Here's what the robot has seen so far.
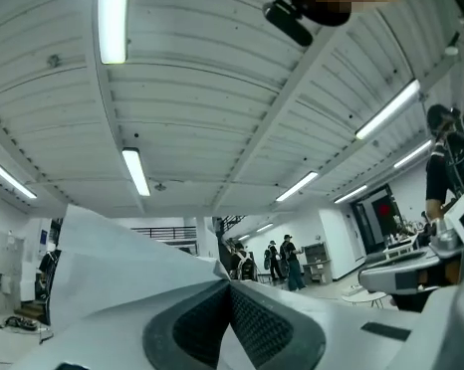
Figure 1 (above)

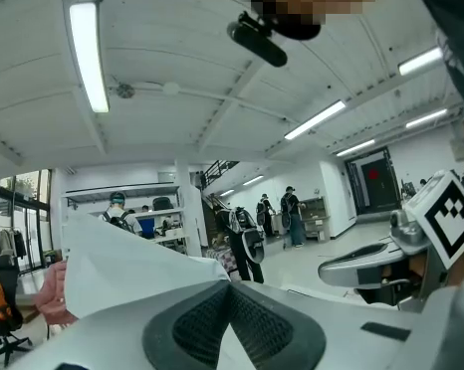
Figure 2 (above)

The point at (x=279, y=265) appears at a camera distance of 2.71 meters.
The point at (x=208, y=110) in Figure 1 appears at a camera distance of 1.73 meters.
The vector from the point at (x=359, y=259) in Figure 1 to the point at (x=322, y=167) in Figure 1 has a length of 4.21 meters.
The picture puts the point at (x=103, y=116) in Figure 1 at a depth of 1.20 meters.
